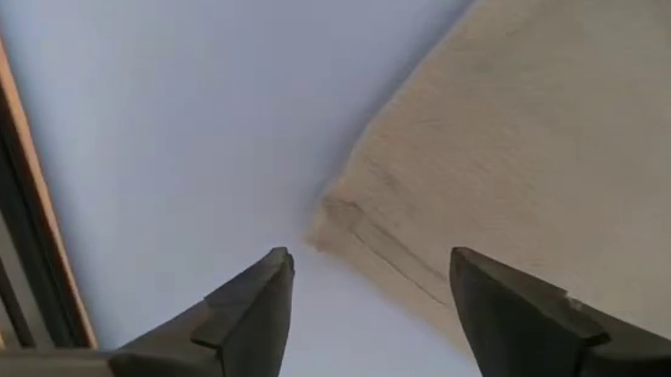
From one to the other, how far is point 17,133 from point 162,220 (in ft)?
0.192

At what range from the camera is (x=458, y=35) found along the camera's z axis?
5.49 inches

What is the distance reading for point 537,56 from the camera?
5.62 inches

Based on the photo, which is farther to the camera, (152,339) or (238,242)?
(238,242)

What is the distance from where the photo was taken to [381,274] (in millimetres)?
167

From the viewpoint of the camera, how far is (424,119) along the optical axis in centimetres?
14.8

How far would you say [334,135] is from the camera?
0.486 feet

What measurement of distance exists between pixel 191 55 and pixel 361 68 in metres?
0.060

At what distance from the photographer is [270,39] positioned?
0.451 ft

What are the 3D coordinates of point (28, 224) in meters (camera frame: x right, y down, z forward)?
(-0.119, 0.014, 0.150)

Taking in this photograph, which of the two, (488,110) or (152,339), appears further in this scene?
(488,110)

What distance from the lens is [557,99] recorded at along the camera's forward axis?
0.147m

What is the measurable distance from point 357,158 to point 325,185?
0.016 metres

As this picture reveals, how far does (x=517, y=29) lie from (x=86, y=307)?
204 mm

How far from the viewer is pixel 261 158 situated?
5.90 inches

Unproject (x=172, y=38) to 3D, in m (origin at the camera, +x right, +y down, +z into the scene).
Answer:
(-0.056, -0.051, 0.136)

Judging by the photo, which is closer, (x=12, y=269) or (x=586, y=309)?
(x=586, y=309)

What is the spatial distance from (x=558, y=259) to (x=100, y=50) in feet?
0.646

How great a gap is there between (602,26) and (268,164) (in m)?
0.130

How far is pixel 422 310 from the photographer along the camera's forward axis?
0.569ft

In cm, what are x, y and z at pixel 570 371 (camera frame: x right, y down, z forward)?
(3.6, 2.8, 5.9)
